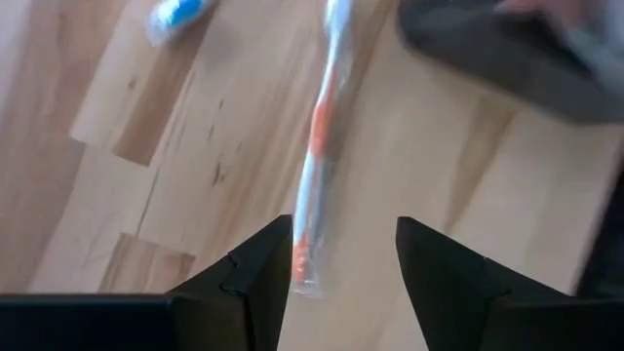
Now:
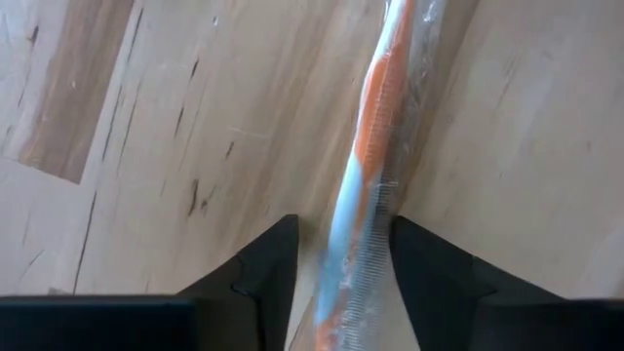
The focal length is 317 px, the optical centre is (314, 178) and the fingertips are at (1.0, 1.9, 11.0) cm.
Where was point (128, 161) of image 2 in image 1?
[179, 153]
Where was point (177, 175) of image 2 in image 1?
[208, 162]
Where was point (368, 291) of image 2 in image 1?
[319, 226]
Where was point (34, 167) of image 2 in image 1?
[122, 156]
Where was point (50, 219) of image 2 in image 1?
[127, 188]
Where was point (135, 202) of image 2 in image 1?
[181, 177]
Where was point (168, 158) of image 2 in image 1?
[203, 152]
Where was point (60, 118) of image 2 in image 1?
[141, 129]
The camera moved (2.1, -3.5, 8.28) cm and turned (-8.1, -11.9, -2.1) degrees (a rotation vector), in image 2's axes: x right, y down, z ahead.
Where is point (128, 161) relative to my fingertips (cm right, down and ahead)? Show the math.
In image 1: (179, 153)
Lens distortion: small
Without the rotation = (179, 153) rotated by (8.1, 11.9, 2.1) degrees = (251, 106)
Parallax in x = 251 - 128 = 123 px
Pixels from centre = 251 - 314 = -63 px
Depth = (focal length · move right - pixels from centre · move ahead) / parallax = (317 · 2.1 - (-63) · 8.28) / 123 = (665.7 - (-521.64)) / 123 = 1187.34 / 123 = 9.7 cm
Right of the camera = (x - centre x) · depth / focal length = (128 - 314) · 9.7 / 317 = -5.7 cm
Down from the camera = (y - centre y) · depth / focal length = (161 - 178) · 9.7 / 317 = -0.5 cm
Offset = (right, down, depth) - fingertips = (-5.7, -0.5, 9.7) - (1.0, 1.9, 11.0) = (-6.7, -2.4, -1.3) cm
Is that point where the fingertips would close? no
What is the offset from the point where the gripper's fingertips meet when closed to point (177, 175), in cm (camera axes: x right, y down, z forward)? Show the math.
In image 1: (208, 162)
Lens distortion: small
Without the rotation = (208, 162) rotated by (8.1, 11.9, 2.1) degrees = (278, 115)
Parallax in x = 278 - 177 = 101 px
Pixels from centre = 278 - 314 = -36 px
Depth = (focal length · move right - pixels from centre · move ahead) / parallax = (317 · 2.1 - (-36) · 8.28) / 101 = (665.7 - (-298.08)) / 101 = 963.78 / 101 = 9.5 cm
Right of the camera = (x - centre x) · depth / focal length = (177 - 314) · 9.5 / 317 = -4.1 cm
Down from the camera = (y - centre y) · depth / focal length = (175 - 178) · 9.5 / 317 = -0.1 cm
Offset = (right, down, depth) - fingertips = (-4.1, -0.1, 9.5) - (1.0, 1.9, 11.0) = (-5.1, -2.0, -1.5) cm
Is that point where the fingertips would close? no
